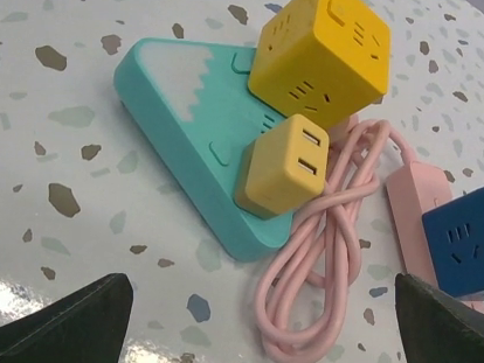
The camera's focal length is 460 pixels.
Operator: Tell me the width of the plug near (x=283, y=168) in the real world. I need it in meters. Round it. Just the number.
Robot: 0.06
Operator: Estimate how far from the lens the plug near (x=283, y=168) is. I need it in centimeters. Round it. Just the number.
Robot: 21
